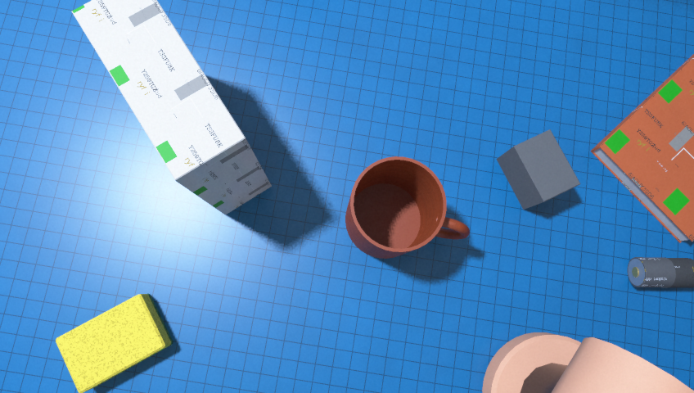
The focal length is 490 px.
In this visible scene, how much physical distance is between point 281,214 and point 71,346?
0.815ft

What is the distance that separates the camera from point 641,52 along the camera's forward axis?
1.999ft

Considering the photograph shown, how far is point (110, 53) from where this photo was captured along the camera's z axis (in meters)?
0.382

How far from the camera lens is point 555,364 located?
494 millimetres

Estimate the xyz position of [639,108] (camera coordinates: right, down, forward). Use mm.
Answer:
(344, -103, 576)

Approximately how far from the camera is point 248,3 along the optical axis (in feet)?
1.962

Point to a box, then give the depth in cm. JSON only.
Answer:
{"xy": [538, 169], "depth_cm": 51.8}

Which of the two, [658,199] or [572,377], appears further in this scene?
[658,199]

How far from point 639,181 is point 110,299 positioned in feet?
1.982

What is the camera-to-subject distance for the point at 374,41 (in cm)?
59.7

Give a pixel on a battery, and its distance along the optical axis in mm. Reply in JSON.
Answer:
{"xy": [661, 272], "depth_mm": 528}

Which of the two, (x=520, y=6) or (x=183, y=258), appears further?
(x=520, y=6)

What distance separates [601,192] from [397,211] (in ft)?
0.800

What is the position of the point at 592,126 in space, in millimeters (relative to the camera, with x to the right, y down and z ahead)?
(295, -84, 589)

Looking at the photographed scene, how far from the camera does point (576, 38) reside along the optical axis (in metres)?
0.609

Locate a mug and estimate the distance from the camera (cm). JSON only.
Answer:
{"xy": [398, 209], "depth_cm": 55.7}

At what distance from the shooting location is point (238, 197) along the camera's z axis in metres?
0.518

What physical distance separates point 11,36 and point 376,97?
0.438 metres

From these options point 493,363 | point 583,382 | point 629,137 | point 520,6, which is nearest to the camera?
point 583,382

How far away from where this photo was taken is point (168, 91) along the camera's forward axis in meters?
0.378

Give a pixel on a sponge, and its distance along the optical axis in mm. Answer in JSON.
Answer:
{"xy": [114, 341], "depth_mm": 495}
